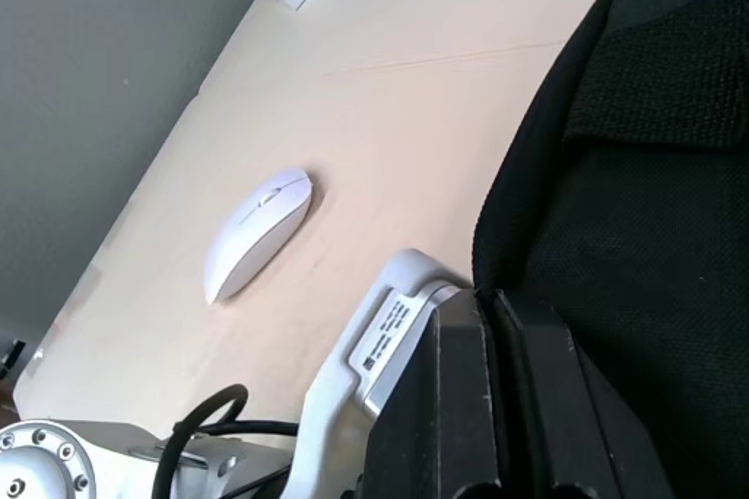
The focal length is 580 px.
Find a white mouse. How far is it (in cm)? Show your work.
Pixel: (260, 226)
Edges: (204, 283), (309, 178)
Apparent size = sqrt((309 - 204)^2 + (283 - 178)^2) = 148 px
True size: about 10.0 cm
Depth = focal length * true size / apparent size = 580 * 10.0 / 148 = 39.2 cm
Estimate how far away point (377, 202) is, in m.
0.32
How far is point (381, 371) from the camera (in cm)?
13.9
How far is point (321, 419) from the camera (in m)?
0.14
